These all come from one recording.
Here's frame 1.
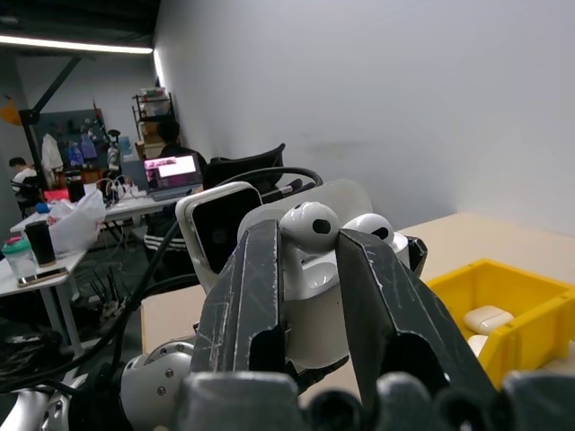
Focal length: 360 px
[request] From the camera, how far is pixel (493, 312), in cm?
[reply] Approx. 43.2 centimetres.
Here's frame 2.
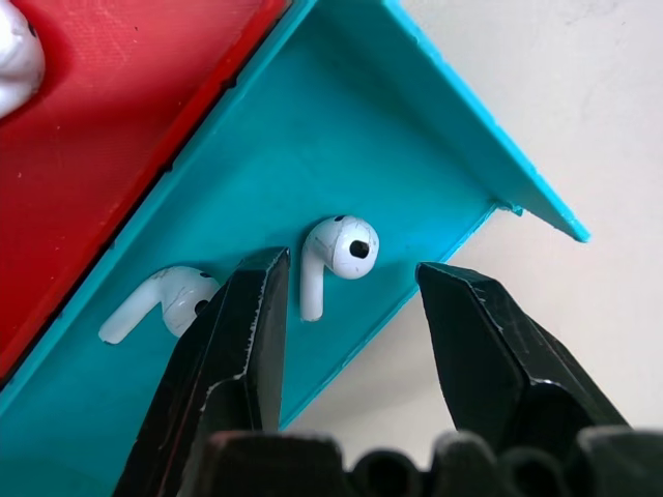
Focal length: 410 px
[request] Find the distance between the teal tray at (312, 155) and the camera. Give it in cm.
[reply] Approx. 9.5 centimetres.
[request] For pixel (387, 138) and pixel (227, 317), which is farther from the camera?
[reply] Pixel (387, 138).
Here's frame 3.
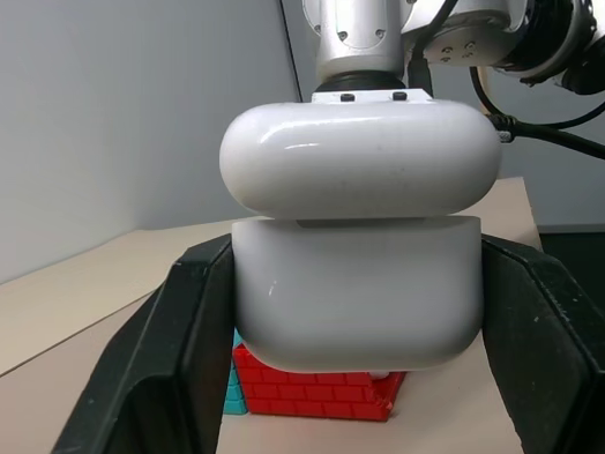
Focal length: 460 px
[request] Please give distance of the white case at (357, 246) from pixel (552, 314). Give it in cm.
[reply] Approx. 3.4 centimetres.
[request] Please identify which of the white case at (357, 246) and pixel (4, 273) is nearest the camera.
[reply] The white case at (357, 246).
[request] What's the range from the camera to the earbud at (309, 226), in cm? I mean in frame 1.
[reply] Approx. 9.5 centimetres.
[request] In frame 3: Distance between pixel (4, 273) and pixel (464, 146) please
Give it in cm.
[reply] Approx. 82.8 centimetres.
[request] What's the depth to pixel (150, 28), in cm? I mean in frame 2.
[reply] Approx. 7.7 centimetres.
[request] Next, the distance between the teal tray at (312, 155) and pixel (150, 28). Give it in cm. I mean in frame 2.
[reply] Approx. 4.1 centimetres.
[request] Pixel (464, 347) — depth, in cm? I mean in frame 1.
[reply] Approx. 6.1 centimetres.
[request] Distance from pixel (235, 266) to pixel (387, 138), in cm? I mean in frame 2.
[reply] Approx. 4.8 centimetres.
